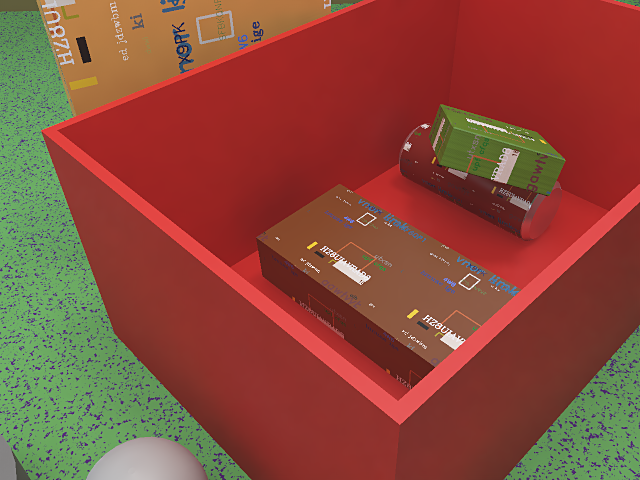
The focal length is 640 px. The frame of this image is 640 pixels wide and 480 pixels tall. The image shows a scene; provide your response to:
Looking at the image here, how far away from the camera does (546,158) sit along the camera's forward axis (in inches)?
17.44

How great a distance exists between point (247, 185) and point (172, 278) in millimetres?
183

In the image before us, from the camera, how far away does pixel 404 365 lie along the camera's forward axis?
0.399m

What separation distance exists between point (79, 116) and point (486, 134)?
0.265m

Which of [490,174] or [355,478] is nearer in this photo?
[355,478]

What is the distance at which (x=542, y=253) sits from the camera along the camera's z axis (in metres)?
0.510

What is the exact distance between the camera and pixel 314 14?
465mm

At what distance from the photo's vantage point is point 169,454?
322 millimetres

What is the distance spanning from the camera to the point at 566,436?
390 mm

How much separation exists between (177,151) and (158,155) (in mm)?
14

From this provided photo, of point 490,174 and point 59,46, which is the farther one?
point 490,174

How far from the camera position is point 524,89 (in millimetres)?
553

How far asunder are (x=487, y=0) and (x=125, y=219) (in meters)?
0.377

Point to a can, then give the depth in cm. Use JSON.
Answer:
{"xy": [478, 192], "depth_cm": 51.4}

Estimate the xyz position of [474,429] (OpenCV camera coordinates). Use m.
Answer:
(0.066, 0.081, 0.273)

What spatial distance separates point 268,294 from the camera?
1.590ft

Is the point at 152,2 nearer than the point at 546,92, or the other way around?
the point at 152,2

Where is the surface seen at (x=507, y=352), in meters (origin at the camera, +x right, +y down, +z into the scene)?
(0.074, 0.045, 0.254)
